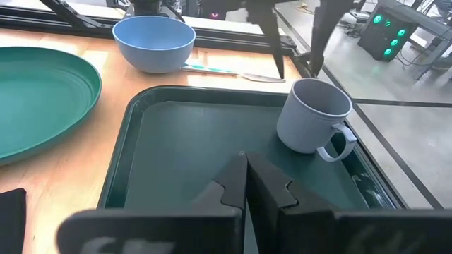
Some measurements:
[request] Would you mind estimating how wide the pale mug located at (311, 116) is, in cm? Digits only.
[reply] 9.8
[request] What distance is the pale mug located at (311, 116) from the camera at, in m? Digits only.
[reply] 0.308
